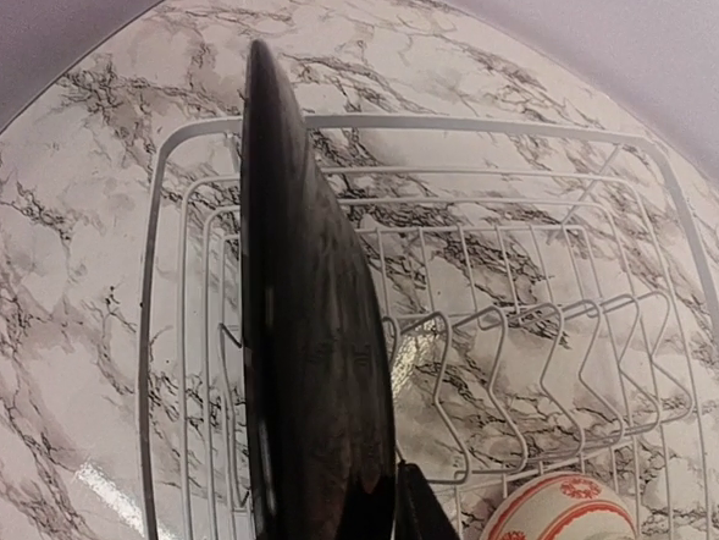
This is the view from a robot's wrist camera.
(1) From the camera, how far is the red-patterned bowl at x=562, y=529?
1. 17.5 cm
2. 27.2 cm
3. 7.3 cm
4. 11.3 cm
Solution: 1
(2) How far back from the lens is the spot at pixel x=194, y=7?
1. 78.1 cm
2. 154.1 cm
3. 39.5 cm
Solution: 3
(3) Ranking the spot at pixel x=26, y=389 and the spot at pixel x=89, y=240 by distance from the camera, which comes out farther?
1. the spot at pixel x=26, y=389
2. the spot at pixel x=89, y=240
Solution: 2
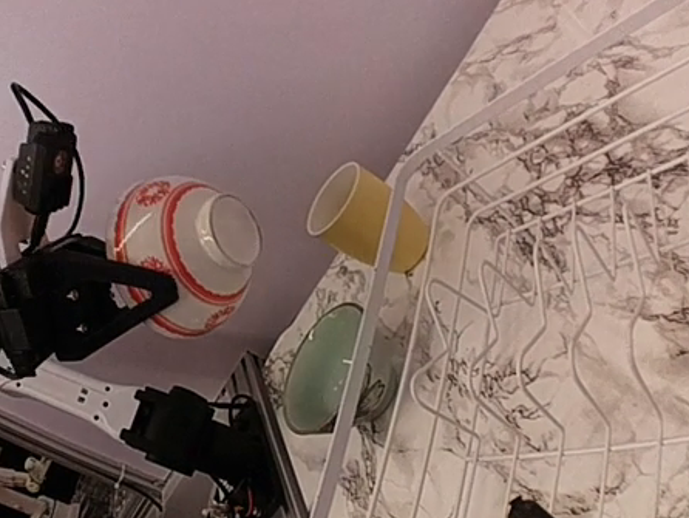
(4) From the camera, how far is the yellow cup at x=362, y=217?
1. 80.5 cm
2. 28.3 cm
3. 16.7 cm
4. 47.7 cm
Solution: 4
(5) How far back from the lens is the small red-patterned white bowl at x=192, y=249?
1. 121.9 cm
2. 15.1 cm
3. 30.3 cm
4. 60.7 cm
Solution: 3
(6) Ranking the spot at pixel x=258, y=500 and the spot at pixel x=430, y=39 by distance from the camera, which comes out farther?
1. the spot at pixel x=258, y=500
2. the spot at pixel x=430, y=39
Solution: 2
